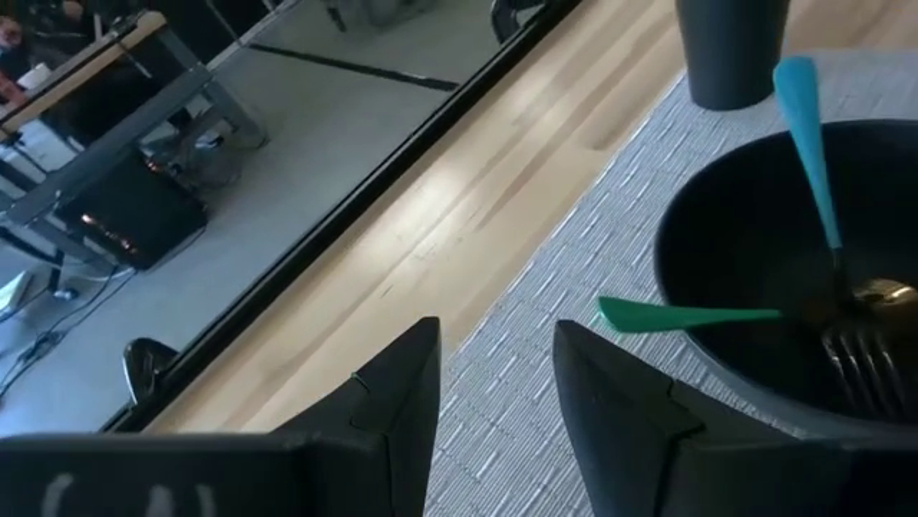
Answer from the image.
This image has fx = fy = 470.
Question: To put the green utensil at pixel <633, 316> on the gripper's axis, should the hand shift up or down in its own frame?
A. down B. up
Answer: A

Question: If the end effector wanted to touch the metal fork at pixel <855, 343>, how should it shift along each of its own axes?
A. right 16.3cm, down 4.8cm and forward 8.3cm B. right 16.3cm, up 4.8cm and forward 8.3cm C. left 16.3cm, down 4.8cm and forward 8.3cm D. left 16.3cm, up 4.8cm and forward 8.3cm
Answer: A

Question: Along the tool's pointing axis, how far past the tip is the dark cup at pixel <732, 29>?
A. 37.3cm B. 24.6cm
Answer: B

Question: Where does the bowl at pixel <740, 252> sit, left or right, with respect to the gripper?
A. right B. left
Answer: A

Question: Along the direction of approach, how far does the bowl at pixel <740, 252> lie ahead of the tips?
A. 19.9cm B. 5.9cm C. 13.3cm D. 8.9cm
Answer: C

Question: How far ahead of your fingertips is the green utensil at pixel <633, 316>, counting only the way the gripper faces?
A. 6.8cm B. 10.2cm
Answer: A

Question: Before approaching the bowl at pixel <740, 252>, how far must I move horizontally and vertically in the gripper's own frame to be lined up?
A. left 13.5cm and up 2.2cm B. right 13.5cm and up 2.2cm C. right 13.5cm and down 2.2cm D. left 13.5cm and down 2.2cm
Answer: C

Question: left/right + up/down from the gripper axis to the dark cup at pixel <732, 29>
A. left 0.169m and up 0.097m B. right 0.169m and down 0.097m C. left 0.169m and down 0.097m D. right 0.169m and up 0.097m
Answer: D

